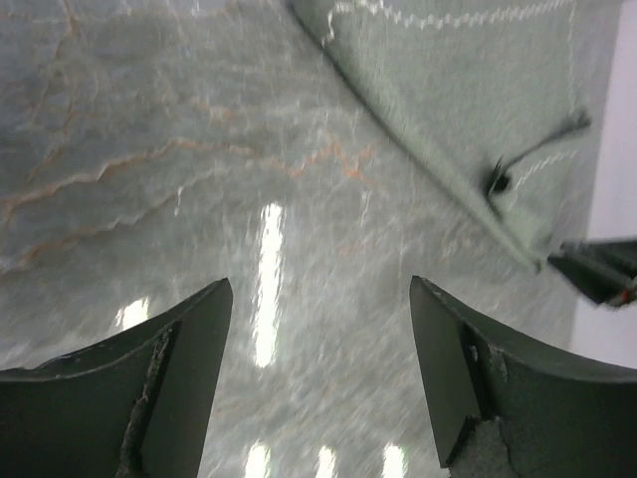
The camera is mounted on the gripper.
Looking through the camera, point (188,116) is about 175 mm away.
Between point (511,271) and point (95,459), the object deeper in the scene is point (511,271).
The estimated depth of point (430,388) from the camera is 123 mm.
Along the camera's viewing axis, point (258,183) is 205 mm out.
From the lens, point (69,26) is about 141 mm away.
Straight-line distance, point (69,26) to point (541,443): 187 mm.
